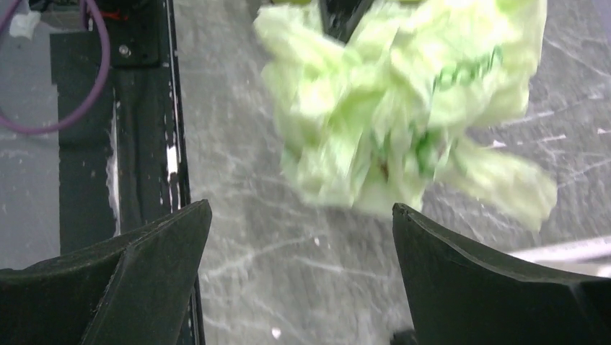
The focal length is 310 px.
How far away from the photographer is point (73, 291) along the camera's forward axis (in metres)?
0.066

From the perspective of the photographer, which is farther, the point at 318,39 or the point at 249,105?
the point at 249,105

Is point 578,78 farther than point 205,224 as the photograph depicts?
Yes

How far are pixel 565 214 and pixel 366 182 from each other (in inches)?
17.28

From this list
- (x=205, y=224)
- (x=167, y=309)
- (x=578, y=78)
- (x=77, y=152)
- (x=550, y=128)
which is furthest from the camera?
(x=578, y=78)

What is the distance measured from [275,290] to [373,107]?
0.267m

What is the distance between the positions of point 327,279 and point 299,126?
25.2cm

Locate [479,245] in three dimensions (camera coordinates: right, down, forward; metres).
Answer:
(0.052, 0.022, 0.093)

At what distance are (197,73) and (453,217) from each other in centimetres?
37.3

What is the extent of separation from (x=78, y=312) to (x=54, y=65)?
401 mm

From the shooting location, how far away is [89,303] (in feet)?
0.233

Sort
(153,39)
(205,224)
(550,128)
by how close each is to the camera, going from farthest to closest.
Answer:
1. (550,128)
2. (153,39)
3. (205,224)

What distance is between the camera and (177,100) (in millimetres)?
375

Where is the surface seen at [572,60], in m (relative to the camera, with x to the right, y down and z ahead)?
(0.442, -0.186, 0.505)

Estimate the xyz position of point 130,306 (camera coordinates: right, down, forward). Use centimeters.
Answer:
(-4.8, 3.7, 8.7)

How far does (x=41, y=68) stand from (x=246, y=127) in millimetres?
235

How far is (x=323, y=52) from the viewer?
15.9cm

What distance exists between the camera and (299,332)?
0.339 meters

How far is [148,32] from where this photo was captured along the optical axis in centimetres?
37.9

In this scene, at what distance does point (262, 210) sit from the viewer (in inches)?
14.26

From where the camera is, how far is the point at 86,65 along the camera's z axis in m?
0.359

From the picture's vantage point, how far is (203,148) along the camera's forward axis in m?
0.368

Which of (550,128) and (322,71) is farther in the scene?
(550,128)
